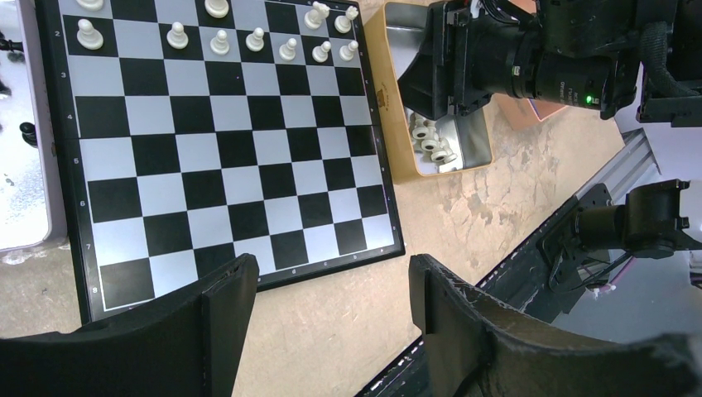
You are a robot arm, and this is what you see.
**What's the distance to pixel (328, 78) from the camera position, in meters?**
Around 0.361 m.

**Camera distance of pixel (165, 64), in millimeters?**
About 291 mm.

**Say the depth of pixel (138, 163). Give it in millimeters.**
Around 275 mm.

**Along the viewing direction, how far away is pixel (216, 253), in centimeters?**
About 29.2 cm.

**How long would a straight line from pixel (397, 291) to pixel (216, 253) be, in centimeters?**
About 19.5 cm, straight-line.

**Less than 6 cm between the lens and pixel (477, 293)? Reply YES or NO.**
NO.

